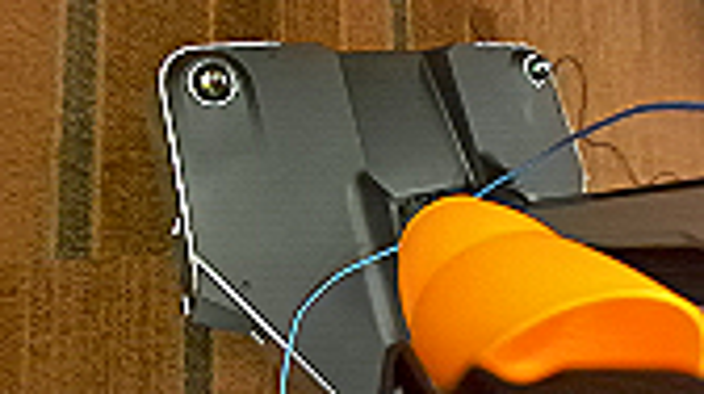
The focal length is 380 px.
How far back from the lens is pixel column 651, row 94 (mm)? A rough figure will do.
1322 mm.

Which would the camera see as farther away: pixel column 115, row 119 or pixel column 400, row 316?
Pixel column 115, row 119.

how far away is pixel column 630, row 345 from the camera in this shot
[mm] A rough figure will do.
132 mm.

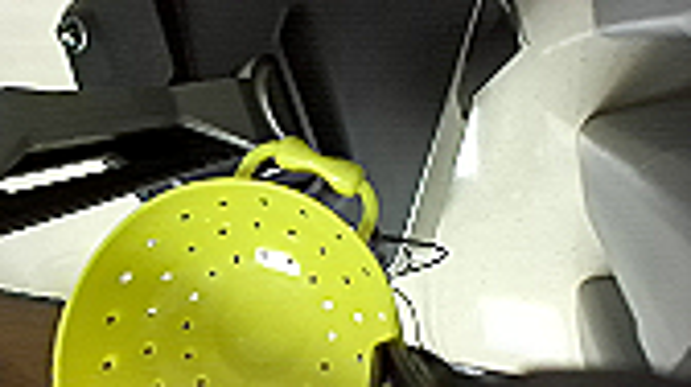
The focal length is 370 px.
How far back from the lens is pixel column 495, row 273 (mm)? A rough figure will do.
749 mm.

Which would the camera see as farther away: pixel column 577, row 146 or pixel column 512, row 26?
Pixel column 577, row 146.

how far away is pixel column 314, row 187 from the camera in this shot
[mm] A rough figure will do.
443 mm.

